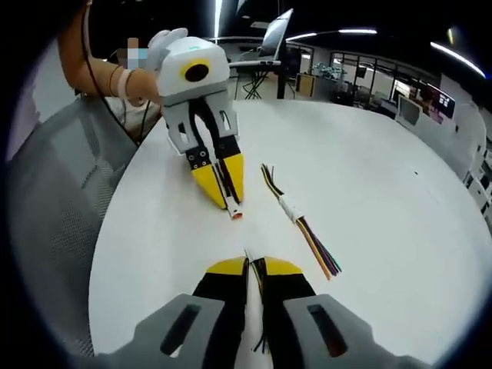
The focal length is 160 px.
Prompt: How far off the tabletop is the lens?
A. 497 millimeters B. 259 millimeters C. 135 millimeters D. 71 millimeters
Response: C. 135 millimeters

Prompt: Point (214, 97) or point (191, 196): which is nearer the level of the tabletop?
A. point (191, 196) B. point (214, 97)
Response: A. point (191, 196)

